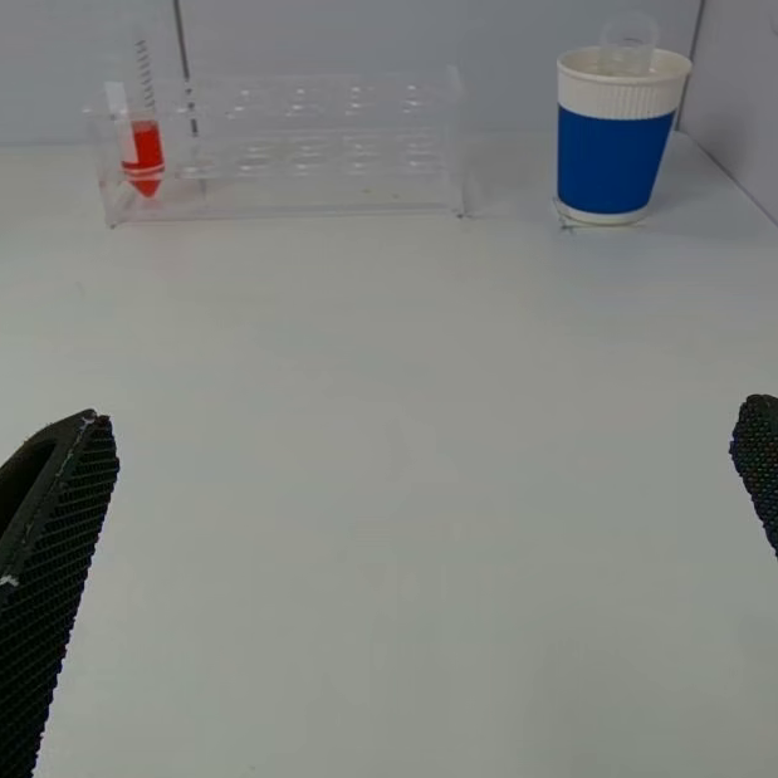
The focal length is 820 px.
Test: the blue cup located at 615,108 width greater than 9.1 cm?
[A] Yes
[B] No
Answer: B
